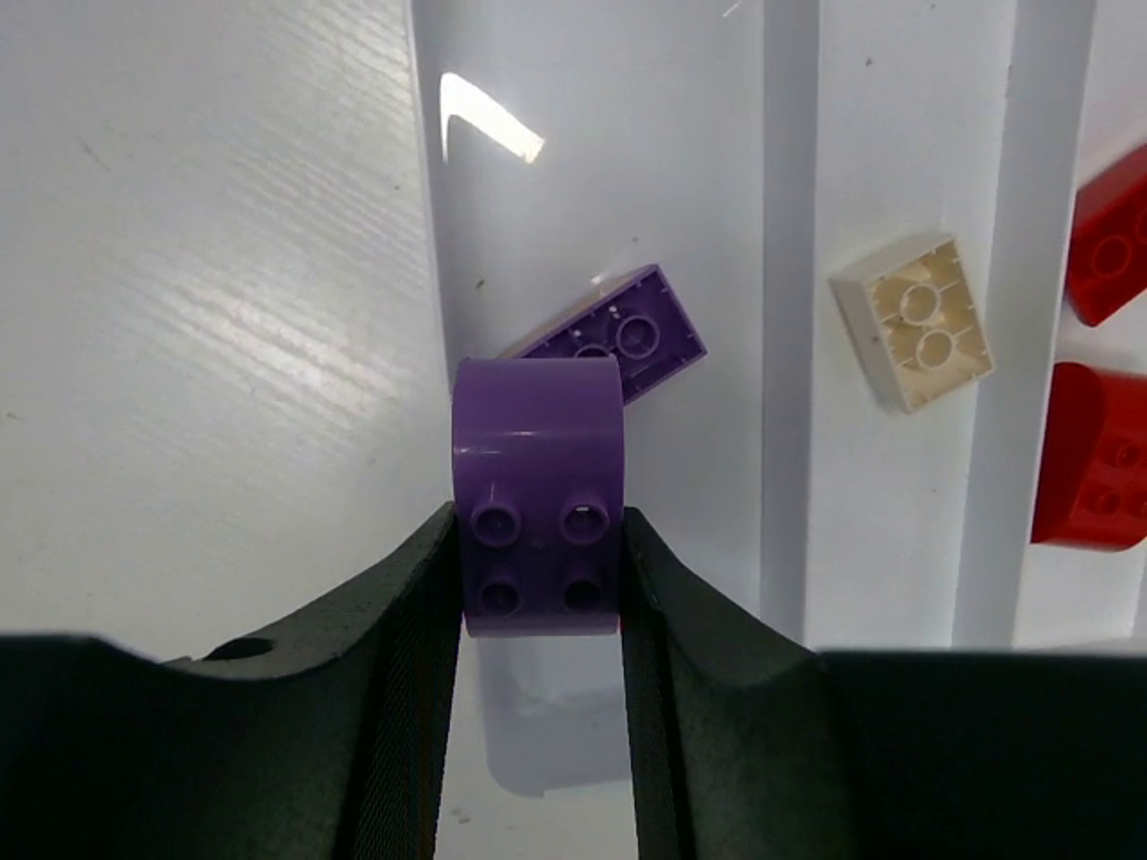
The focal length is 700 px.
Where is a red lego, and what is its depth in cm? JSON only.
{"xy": [1094, 473], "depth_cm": 21.8}
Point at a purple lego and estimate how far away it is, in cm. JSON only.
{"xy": [540, 429], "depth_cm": 12.5}
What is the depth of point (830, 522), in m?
0.26
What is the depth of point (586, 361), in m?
0.14
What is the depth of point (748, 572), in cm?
26.0
